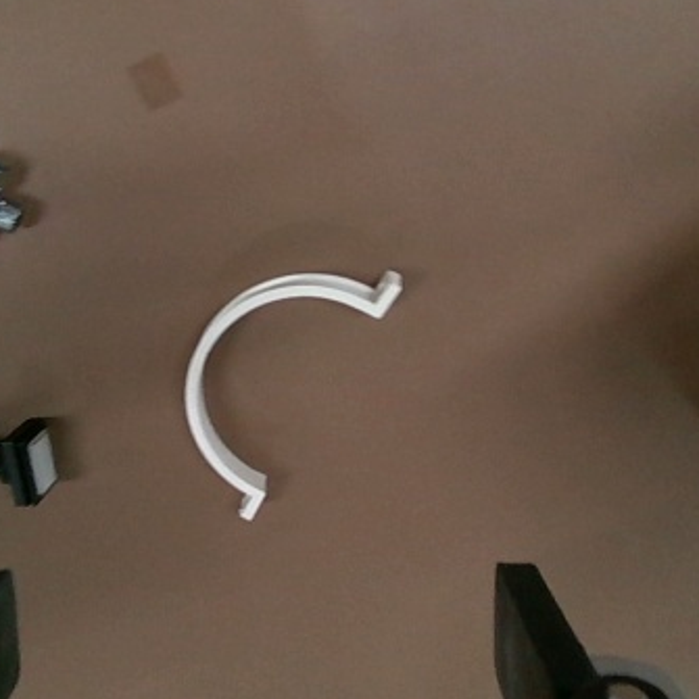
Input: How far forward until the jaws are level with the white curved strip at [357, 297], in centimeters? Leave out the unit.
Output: 35
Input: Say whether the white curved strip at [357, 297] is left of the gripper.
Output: Nope
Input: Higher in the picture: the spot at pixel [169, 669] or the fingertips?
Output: The fingertips
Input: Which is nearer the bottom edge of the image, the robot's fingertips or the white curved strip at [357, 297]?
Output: The robot's fingertips
